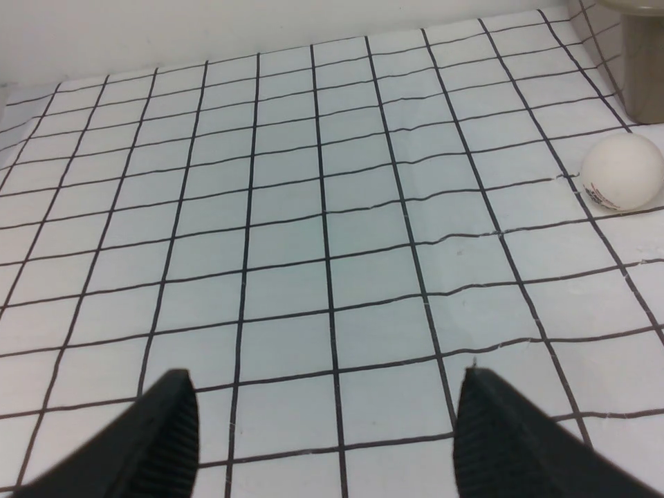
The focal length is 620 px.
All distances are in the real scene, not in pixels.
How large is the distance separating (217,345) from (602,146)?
0.229 meters

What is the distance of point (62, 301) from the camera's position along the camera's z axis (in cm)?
35.8

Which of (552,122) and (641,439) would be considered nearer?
(641,439)

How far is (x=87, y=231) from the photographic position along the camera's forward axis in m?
0.405

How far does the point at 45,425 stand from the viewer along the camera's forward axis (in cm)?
29.4

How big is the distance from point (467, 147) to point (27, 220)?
0.985 feet

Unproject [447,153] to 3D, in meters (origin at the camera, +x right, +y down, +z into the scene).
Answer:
(0.074, -0.061, 0.407)

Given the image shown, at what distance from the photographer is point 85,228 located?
40.8 cm

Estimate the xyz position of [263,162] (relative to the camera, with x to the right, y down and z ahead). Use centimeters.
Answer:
(-4.7, -6.1, 43.4)

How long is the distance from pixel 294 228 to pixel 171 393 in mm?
279

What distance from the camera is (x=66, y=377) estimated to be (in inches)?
12.42

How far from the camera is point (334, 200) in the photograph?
38.9 centimetres

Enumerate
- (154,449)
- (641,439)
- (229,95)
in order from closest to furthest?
(154,449)
(641,439)
(229,95)

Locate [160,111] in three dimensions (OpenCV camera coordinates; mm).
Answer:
(-141, -114, 513)

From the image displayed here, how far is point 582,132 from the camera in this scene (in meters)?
0.401

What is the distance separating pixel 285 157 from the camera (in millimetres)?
434

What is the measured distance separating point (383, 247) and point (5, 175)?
309mm

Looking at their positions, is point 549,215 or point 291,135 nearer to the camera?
point 549,215

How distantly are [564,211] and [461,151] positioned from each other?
0.083 metres

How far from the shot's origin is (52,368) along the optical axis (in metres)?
0.322

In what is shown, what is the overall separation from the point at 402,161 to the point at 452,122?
53mm

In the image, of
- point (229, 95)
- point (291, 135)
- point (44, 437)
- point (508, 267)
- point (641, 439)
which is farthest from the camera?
point (229, 95)
